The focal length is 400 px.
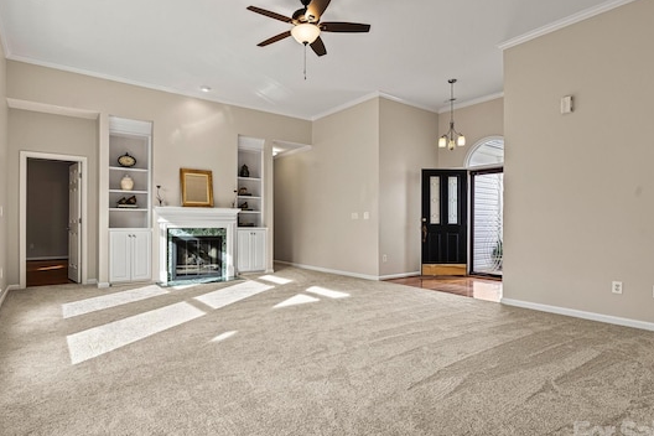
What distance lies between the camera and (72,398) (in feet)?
6.78

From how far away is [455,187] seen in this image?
25.1 feet

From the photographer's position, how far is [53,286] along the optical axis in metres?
5.62

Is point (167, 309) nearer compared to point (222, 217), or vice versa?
point (167, 309)

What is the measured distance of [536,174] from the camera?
466 centimetres

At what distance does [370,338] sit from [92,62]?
524 cm

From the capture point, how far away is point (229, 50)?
506cm

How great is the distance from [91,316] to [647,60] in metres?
5.95

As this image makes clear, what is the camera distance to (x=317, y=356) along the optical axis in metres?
2.84

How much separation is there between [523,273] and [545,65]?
2366mm

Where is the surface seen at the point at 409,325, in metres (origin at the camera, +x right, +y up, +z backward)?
(0.77, -1.02, -3.77)

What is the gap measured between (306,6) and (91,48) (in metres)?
3.00

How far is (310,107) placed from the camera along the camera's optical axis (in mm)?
7548

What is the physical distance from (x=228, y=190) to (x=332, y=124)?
7.89ft

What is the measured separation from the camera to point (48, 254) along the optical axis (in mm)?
9373

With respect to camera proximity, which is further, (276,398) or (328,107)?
(328,107)

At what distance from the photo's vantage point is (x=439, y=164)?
796 centimetres

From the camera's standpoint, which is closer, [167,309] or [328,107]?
[167,309]

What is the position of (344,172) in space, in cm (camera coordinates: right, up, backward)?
(32, 84, -748)

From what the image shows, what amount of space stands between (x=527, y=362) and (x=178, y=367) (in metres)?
2.39

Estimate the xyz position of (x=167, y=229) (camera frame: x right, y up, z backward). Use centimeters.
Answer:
(-256, -19, -621)

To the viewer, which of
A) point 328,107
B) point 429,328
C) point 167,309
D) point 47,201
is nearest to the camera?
point 429,328

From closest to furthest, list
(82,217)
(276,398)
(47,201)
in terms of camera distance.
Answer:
(276,398) < (82,217) < (47,201)
